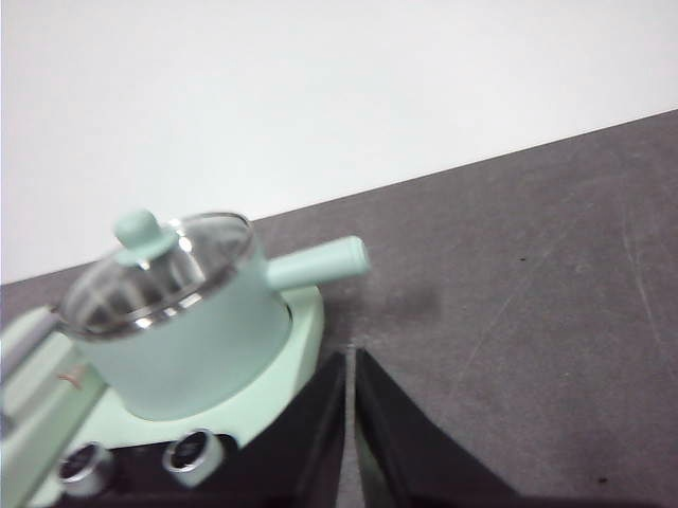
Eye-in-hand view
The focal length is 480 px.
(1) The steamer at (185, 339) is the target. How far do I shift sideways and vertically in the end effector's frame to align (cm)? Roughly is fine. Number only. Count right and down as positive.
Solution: [-11, 10]
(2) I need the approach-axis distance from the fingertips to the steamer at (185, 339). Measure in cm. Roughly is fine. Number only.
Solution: 18
